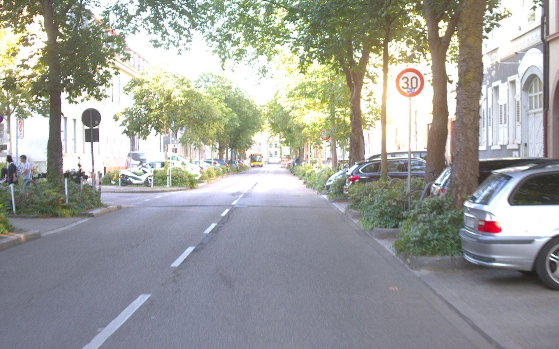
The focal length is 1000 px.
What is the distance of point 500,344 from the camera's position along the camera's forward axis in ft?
28.8

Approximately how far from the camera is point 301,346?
844cm

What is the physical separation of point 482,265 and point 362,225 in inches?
483

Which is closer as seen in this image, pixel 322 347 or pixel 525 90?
pixel 322 347

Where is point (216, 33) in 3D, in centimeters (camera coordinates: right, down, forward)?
(-194, -432, 3160)

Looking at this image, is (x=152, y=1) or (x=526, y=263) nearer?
(x=526, y=263)

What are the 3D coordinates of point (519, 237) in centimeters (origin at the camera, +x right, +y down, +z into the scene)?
(269, 74, 1110)

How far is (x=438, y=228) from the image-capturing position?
45.8 ft

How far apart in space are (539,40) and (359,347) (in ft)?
87.3

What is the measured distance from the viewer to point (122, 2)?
101 ft

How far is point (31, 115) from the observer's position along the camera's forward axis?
4647cm

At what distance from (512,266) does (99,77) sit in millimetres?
18235

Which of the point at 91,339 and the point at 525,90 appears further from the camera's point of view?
the point at 525,90

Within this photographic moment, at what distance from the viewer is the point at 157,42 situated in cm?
2940

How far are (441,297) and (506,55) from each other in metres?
27.8

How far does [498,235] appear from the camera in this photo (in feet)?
36.1

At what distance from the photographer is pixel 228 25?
34.8 m

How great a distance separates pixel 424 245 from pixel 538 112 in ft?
70.2

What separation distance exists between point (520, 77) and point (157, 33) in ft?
44.0

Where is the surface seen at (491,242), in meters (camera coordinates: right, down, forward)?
(2.41, 0.80, 11.28)

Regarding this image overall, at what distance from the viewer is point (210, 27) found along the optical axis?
100 ft

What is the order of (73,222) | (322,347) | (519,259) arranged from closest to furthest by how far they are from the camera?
1. (322,347)
2. (519,259)
3. (73,222)

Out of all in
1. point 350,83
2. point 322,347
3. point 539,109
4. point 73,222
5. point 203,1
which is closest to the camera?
point 322,347
